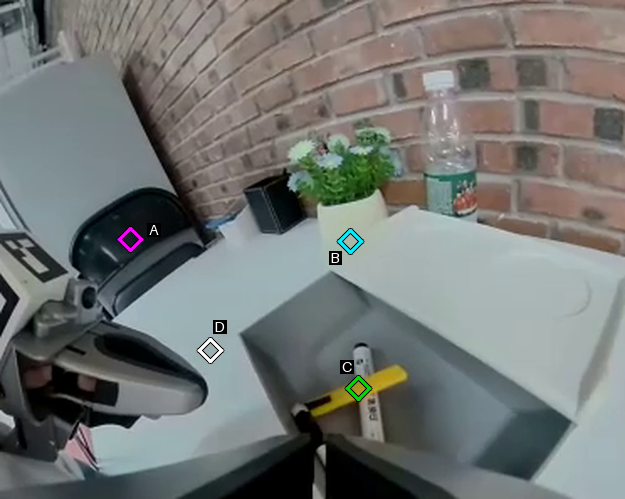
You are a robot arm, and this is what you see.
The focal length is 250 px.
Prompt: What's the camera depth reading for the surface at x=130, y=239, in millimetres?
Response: The estimated depth of the surface at x=130, y=239 from the camera is 752mm.

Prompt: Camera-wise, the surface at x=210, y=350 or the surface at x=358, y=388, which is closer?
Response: Comparing how far the surface at x=210, y=350 and the surface at x=358, y=388 are from the camera, the nearer is the surface at x=358, y=388.

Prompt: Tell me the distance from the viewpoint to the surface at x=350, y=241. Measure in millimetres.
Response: The distance from the camera to the surface at x=350, y=241 is 426mm.

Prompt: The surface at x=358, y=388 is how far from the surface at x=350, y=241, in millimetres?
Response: The Euclidean distance from the surface at x=350, y=241 to the surface at x=358, y=388 measures 281mm.

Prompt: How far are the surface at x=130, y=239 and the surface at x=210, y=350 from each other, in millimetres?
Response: The direct distance between the surface at x=130, y=239 and the surface at x=210, y=350 works out to 654mm.

